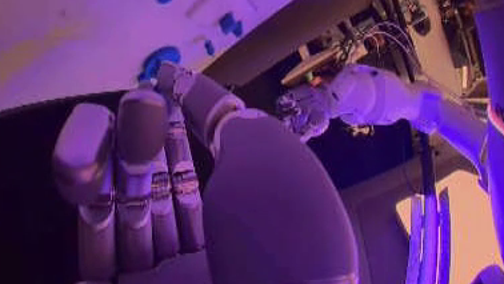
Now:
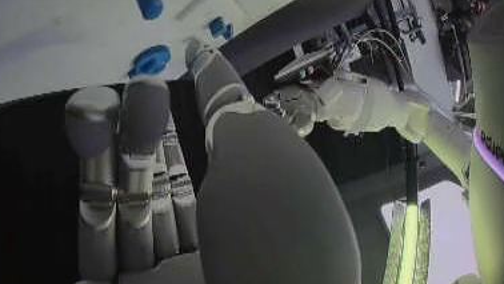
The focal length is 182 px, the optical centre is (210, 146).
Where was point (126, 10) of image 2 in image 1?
[135, 3]
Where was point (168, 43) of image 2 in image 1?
[178, 43]
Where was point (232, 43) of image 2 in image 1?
[242, 43]
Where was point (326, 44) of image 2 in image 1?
[331, 44]
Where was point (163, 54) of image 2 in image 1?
[173, 54]
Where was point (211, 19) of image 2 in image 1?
[221, 15]
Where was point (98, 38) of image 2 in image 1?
[106, 35]
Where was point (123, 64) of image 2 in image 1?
[133, 66]
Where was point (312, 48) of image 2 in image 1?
[318, 48]
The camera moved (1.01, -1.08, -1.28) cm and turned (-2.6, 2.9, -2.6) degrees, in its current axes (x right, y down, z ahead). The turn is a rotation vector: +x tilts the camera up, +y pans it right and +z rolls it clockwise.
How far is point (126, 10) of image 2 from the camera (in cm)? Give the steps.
Match in image 1: (135, 3)
Lens distortion: too large to triangulate
Depth by eye ≈ 14.6 cm
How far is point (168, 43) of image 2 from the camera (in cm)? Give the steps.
Match in image 1: (178, 43)
Lens distortion: too large to triangulate
Depth by eye ≈ 25.0 cm
